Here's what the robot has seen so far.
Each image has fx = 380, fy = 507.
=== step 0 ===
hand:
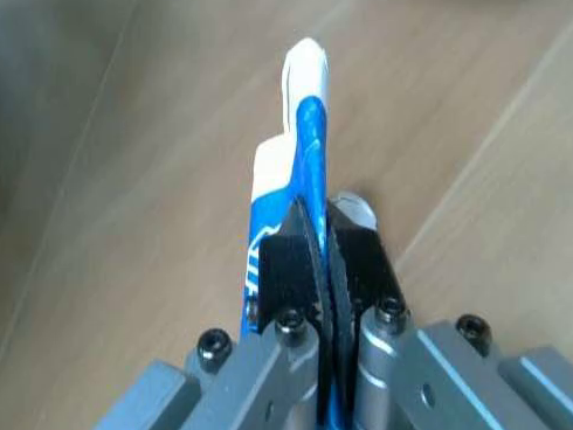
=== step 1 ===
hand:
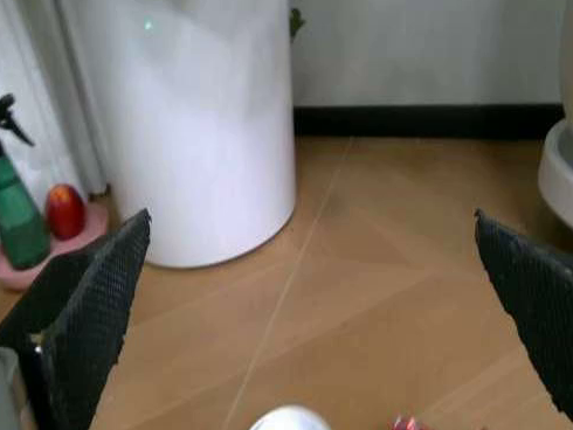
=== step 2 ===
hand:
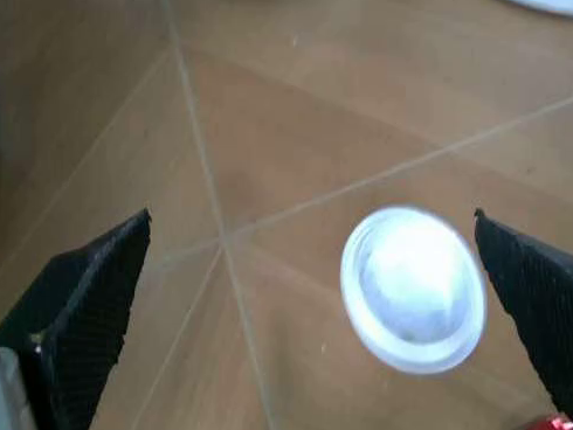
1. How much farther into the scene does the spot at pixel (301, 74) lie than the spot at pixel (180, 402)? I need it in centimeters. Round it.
13 cm
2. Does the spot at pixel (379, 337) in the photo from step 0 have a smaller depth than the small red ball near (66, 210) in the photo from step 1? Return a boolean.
true
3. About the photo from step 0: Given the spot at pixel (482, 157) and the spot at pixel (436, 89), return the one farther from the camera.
the spot at pixel (436, 89)
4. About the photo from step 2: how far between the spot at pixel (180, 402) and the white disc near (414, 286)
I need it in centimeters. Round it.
16 cm
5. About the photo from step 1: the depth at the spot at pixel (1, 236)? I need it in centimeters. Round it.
65 cm
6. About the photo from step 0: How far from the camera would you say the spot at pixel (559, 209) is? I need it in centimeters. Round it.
21 cm
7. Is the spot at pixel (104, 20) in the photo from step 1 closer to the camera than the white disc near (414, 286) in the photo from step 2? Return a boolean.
false
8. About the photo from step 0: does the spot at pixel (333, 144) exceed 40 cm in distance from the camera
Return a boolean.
false
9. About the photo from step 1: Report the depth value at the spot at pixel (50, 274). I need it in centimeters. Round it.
9 cm
